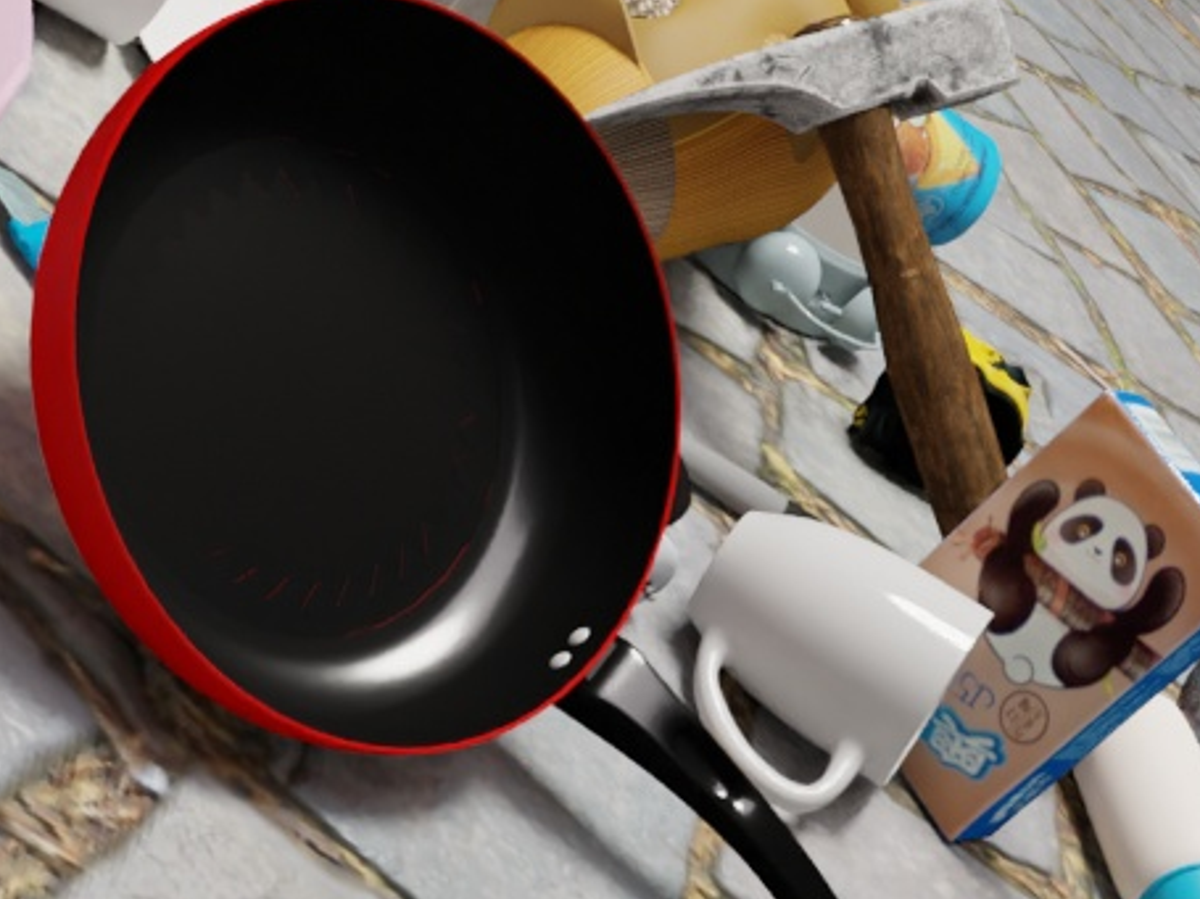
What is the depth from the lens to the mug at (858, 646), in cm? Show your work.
Edges: (929, 571), (779, 814)
Physical span across the view ≈ 9.8 cm
Apparent span = √((929 - 779)² + (814 - 571)²) = 286 px
Focal length ≈ 2420 px
Depth = focal length · physical span / apparent span = 2420 · 9.8 / 286 = 82.9 cm
